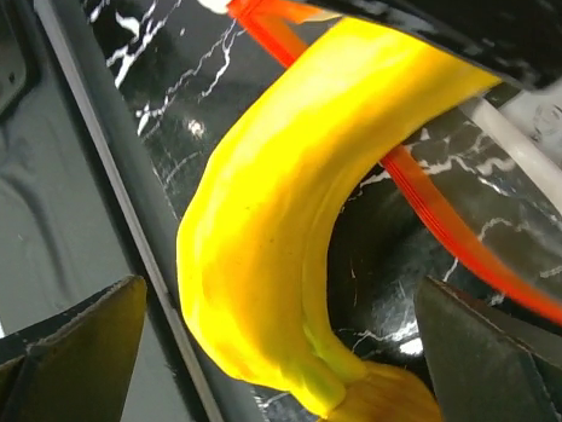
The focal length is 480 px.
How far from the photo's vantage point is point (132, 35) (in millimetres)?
267

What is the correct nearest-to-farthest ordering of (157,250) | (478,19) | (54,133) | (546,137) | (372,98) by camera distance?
(478,19), (372,98), (546,137), (157,250), (54,133)

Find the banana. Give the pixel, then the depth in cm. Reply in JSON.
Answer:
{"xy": [279, 235], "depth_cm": 14.9}

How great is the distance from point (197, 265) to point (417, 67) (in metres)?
0.088

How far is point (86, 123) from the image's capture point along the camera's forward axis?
284 mm

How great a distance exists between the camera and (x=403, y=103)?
129 millimetres

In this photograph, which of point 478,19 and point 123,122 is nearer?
point 478,19

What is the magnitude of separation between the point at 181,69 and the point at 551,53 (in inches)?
8.13

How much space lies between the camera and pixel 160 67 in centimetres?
25.6

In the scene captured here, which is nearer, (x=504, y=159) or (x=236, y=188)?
(x=236, y=188)

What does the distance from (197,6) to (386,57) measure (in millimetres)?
157

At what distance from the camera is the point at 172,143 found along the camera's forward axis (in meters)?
0.250

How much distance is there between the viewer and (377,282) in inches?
7.64

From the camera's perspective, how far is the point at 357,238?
199 millimetres

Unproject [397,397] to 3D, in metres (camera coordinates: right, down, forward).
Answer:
(0.039, 0.063, 0.157)

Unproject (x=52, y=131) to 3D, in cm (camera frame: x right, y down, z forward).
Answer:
(-14.2, -4.9, 29.4)

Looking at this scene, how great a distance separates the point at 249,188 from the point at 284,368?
2.37 inches

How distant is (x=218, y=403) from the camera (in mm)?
232
